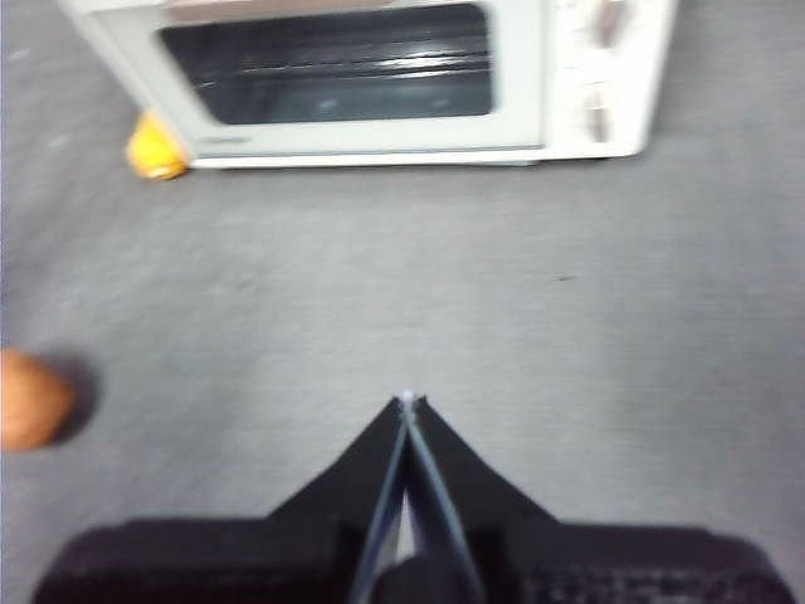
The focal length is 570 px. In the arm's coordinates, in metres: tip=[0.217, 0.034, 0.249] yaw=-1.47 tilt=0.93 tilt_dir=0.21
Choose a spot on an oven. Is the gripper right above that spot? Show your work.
Oven: at (376, 81)
Spot straight below the gripper: (466, 555)
Error right in the picture ≈ -0.043 m
Error up in the picture ≈ 0.282 m
Picture right, in the arm's axes = (cos(yaw), sin(yaw)) = (cos(-1.47), sin(-1.47)) = (0.101, -0.995)
Picture up, in the arm's axes = (-sin(yaw), cos(yaw)) = (0.995, 0.101)
Move = error right * picture right + error up * picture up = -0.043 * (0.101, -0.995) + 0.282 * (0.995, 0.101) = (0.276, 0.071) m
Target = tip + move = (0.217, 0.034) + (0.276, 0.071) = (0.493, 0.105) m
Length of the move = sqrt(0.276^2 + 0.071^2) = 0.285 m
Lined up (within 0.02 m)? 0.285 >= 0.02, so no
